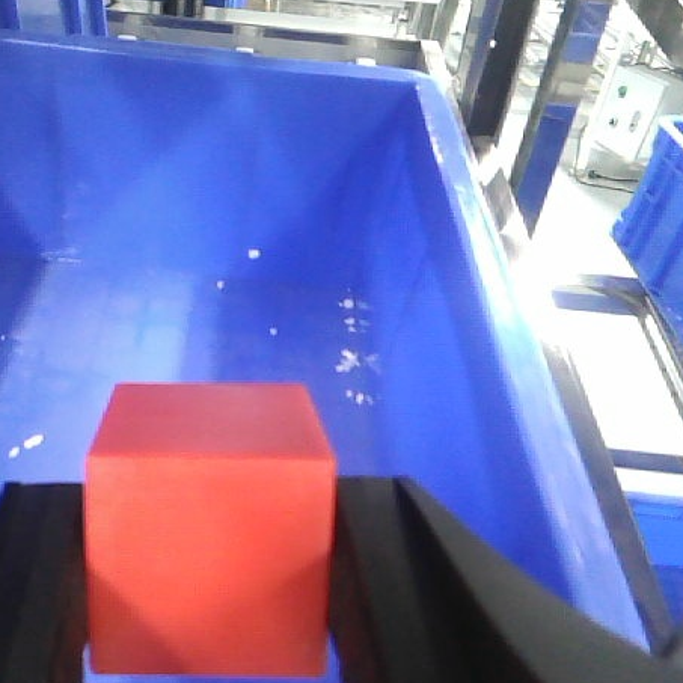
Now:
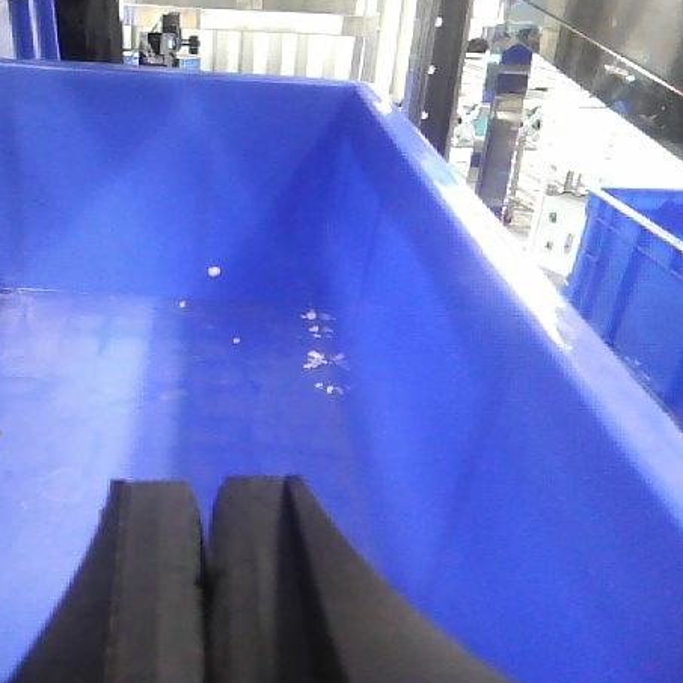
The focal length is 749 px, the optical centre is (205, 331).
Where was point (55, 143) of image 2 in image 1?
[97, 125]
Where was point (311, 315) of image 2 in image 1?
[348, 303]
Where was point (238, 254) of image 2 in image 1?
[280, 239]
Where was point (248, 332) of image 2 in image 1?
[284, 322]
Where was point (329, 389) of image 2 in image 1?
[359, 399]
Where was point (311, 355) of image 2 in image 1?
[344, 354]
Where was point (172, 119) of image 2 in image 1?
[220, 107]
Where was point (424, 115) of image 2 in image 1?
[491, 45]
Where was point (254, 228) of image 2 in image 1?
[297, 215]
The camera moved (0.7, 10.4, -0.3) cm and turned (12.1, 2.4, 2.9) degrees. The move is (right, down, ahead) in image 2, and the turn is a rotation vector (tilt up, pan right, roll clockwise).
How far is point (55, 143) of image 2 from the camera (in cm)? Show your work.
Same point in image 1: (97, 125)
Lens distortion: small
Without the rotation = (97, 125) rotated by (-12.1, -2.4, -2.9) degrees = (63, 293)
Disparity in y = 293 − 143 = 150 px
Pixels from centre = 293 − 331 = -38 px
Depth = (focal length × move down − pixels from centre × move ahead) / disparity = (749 × 10.4 − (-38) × (-0.3)) / 150 = (7789.6 − 11.4) / 150 = 7778.2 / 150 = 51.9 cm
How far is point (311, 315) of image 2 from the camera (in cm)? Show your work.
Same point in image 1: (348, 303)
Lens distortion: small
Without the rotation = (348, 303) rotated by (-12.1, -2.4, -2.9) degrees = (320, 456)
Disparity in y = 456 − 315 = 141 px
Pixels from centre = 456 − 331 = 125 px
Depth = (focal length × move down − pixels from centre × move ahead) / disparity = (749 × 10.4 − 125 × (-0.3)) / 141 = (7789.6 − (-37.5)) / 141 = 7827.1 / 141 = 55.5 cm
